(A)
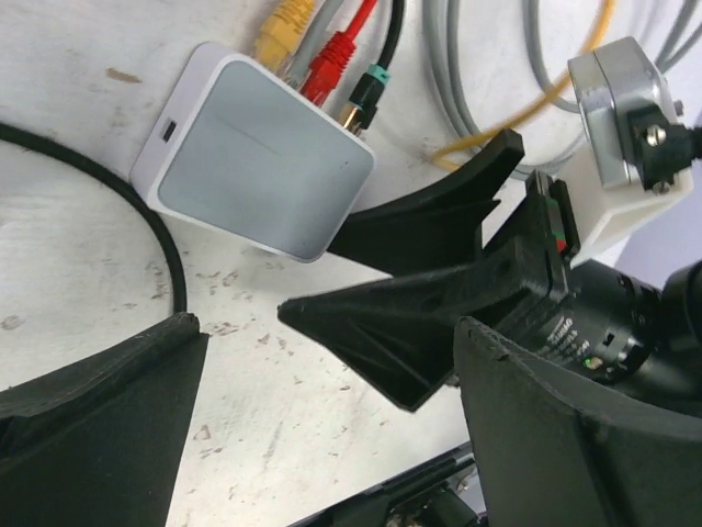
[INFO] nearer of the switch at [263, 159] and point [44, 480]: Point [44, 480].
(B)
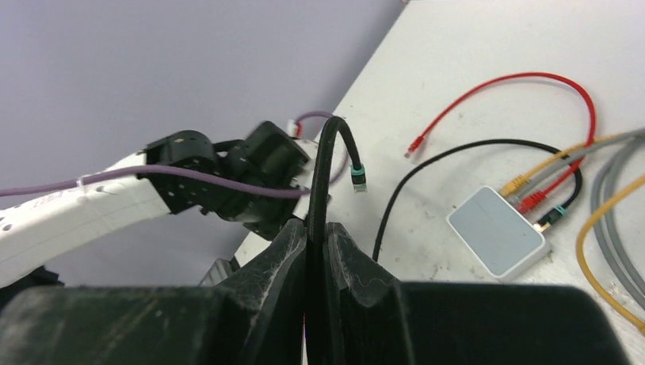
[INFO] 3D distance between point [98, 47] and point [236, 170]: 39.2 centimeters.
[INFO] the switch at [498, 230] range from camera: 39.6 centimeters.
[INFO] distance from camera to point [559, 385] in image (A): 8.8 centimeters.
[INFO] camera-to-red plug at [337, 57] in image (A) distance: 21.2 centimeters.
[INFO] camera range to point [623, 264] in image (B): 32.7 centimeters.
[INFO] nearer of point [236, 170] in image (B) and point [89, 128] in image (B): Point [236, 170] in image (B).
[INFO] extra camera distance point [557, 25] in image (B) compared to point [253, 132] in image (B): 9.7 centimeters.
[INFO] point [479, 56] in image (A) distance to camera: 30.2 centimeters.
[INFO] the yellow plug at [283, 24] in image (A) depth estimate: 18.9 centimeters.
